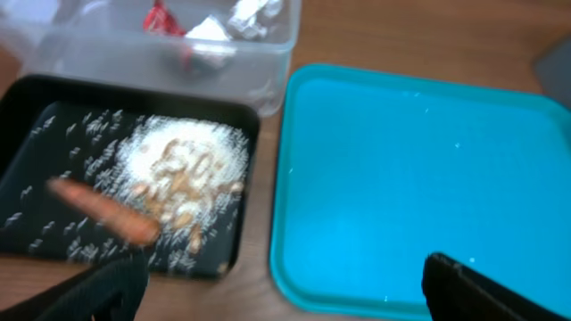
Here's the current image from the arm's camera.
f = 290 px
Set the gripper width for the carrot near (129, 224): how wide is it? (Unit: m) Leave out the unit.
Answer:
0.025
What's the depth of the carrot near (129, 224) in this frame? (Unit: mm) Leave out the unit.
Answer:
268
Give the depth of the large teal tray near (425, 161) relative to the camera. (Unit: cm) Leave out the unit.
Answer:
36.1
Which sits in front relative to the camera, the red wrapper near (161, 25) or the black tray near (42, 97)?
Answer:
black tray
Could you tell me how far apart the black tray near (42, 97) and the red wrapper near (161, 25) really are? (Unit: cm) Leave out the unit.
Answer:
16.7
